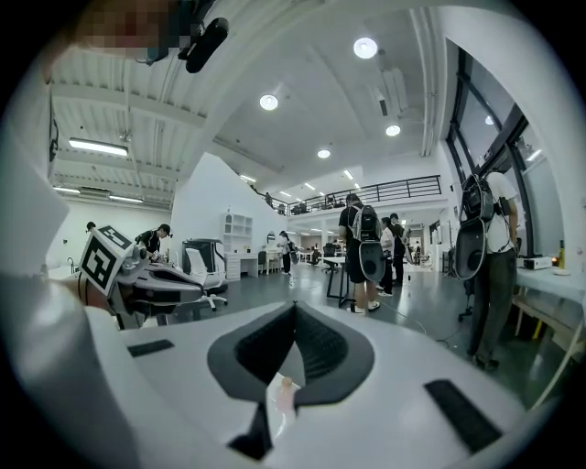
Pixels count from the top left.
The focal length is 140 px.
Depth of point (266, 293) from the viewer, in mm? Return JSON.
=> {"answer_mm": 2808}
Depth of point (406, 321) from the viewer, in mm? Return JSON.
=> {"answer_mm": 1378}
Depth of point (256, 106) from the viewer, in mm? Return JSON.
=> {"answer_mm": 3964}
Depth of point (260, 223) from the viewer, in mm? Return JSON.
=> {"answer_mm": 5160}
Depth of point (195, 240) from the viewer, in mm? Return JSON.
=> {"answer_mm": 2352}
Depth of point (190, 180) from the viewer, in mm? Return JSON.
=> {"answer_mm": 2835}
